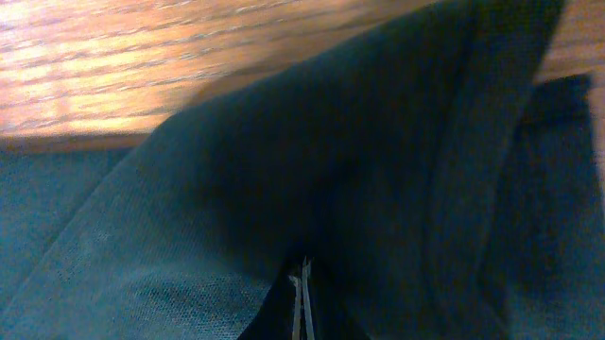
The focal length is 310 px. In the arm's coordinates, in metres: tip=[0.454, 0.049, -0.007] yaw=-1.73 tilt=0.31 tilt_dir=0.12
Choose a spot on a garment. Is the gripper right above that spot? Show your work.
Garment: pixel (337, 163)
Going straight down, the gripper lands at: (300, 275)
Error right in the picture ≈ 0.011 m
Error up in the picture ≈ 0.036 m
Picture right, in the arm's axes = (cos(yaw), sin(yaw)) = (cos(-1.73), sin(-1.73)) = (-0.159, -0.987)
Picture up, in the arm's axes = (-sin(yaw), cos(yaw)) = (0.987, -0.159)
Move = error right × picture right + error up × picture up = 0.011 × (-0.159, -0.987) + 0.036 × (0.987, -0.159) = (0.034, -0.017) m
Goal = tip + move = (0.454, 0.049) + (0.034, -0.017) = (0.488, 0.032) m
Length of the move = √(0.034² + (-0.017)²) = 0.038 m
Lined up (within 0.02 m)? 0.038 ≥ 0.02, so no
